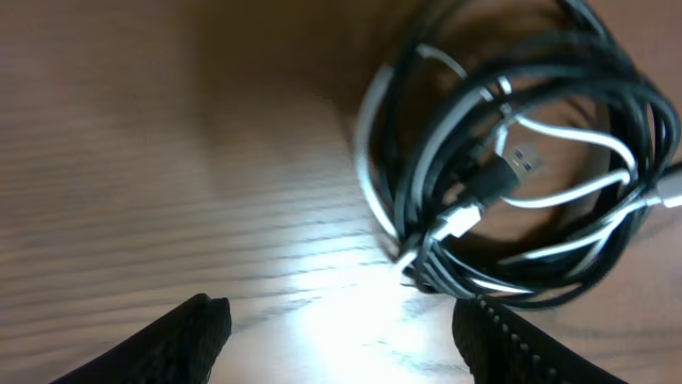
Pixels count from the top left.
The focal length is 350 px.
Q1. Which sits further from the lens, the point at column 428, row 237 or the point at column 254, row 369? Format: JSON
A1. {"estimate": "point at column 254, row 369"}

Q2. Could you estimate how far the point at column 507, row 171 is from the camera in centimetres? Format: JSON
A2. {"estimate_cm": 13.6}

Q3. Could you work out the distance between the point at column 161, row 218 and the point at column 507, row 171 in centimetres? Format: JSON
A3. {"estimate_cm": 15.1}

